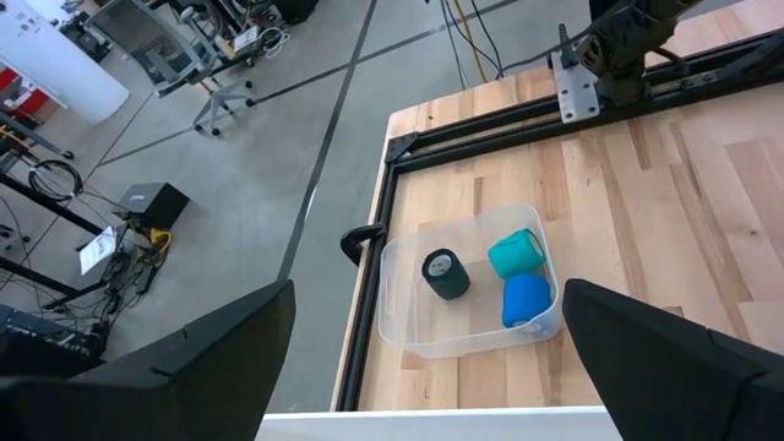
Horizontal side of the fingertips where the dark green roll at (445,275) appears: right
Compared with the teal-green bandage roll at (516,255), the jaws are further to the left in the image.
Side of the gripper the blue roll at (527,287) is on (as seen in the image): right
